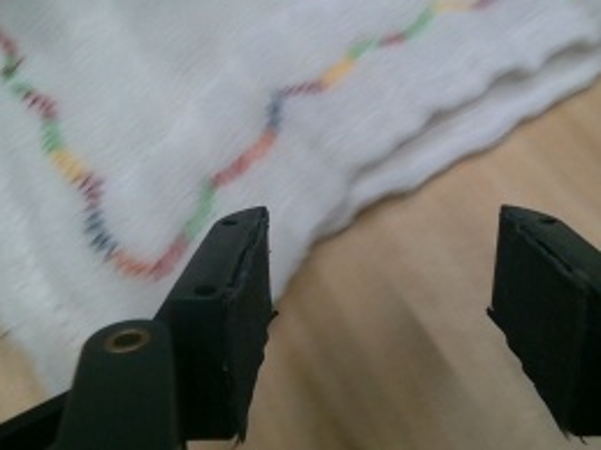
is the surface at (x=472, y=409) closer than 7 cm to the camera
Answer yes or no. no
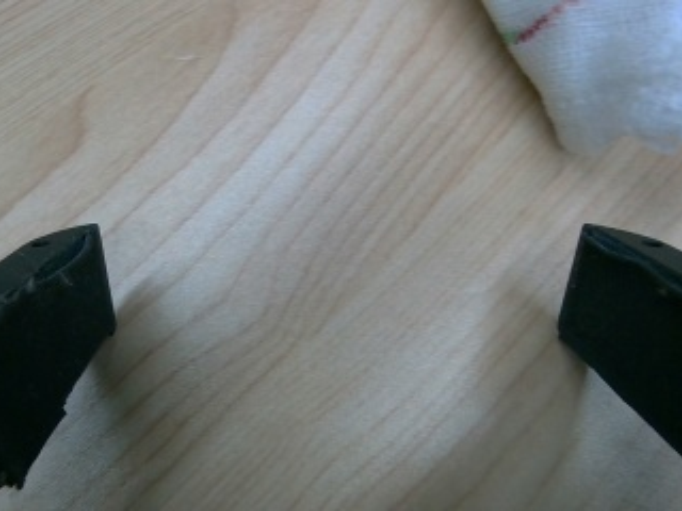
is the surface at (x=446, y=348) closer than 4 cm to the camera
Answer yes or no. no
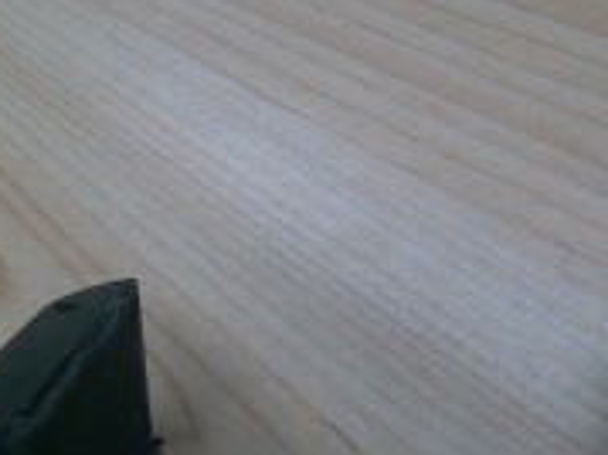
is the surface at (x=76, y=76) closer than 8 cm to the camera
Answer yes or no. no
